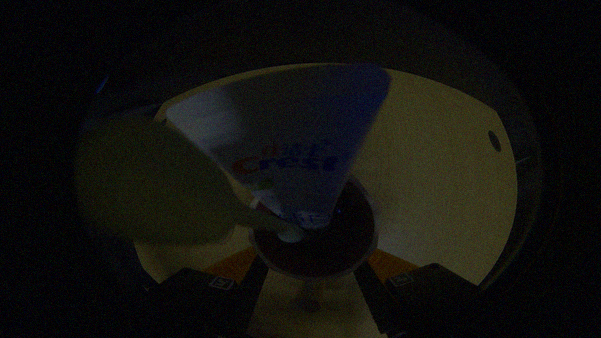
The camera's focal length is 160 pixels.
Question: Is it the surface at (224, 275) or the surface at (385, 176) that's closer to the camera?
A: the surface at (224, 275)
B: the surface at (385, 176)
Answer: A

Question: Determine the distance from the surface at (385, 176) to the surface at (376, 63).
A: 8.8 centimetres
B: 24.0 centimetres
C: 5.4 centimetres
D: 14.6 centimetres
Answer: B

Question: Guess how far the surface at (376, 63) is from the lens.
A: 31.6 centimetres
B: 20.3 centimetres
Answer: B

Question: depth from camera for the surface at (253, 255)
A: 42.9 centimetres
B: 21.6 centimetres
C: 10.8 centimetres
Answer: C

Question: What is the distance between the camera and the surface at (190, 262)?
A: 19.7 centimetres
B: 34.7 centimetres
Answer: A

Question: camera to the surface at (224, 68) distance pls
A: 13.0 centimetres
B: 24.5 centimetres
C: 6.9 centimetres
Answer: B

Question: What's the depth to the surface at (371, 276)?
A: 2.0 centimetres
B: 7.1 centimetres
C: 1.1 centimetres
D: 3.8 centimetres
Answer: B

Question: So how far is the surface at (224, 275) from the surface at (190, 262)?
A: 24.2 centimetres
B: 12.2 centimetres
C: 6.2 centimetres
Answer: A

